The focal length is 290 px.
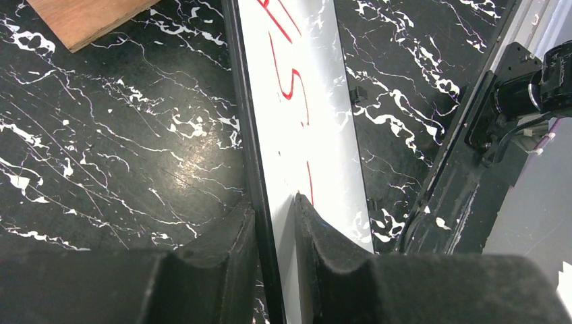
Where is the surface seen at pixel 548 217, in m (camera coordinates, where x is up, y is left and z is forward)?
(-0.086, -0.442, 0.476)

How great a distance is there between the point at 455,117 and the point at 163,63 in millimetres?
428

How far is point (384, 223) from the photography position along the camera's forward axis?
1.350 feet

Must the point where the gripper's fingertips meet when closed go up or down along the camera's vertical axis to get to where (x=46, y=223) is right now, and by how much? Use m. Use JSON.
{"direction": "down", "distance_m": 0.047}

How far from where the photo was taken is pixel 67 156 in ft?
1.078

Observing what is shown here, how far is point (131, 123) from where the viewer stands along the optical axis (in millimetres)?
345

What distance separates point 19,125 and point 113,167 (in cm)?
10.8

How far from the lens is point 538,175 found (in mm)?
477

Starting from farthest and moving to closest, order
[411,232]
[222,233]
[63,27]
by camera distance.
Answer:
[411,232]
[63,27]
[222,233]

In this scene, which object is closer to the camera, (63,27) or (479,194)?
(63,27)

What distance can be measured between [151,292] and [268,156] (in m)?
0.092

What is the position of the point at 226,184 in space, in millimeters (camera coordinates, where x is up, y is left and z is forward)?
(-25, 68, 366)

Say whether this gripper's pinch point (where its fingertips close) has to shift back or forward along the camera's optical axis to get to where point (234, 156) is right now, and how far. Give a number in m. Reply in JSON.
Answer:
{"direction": "forward", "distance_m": 0.221}

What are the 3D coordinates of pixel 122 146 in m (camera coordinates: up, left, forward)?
(0.022, 0.187, 0.342)

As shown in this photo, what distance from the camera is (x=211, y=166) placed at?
36.3cm

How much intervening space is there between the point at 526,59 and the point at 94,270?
0.640 metres

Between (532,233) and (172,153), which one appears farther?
(532,233)

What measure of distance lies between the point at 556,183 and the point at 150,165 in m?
0.636

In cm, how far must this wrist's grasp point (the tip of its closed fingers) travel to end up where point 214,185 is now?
22.8

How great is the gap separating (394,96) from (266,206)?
0.373 m

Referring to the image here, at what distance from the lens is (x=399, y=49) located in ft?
1.418

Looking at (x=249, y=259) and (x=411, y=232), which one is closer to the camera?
(x=249, y=259)

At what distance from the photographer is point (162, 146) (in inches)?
13.85

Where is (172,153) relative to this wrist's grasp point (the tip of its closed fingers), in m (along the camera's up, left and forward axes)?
(0.031, 0.129, 0.204)

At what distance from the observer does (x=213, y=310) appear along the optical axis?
59mm

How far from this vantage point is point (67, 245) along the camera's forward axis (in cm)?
32.4

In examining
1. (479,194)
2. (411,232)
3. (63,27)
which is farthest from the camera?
(479,194)
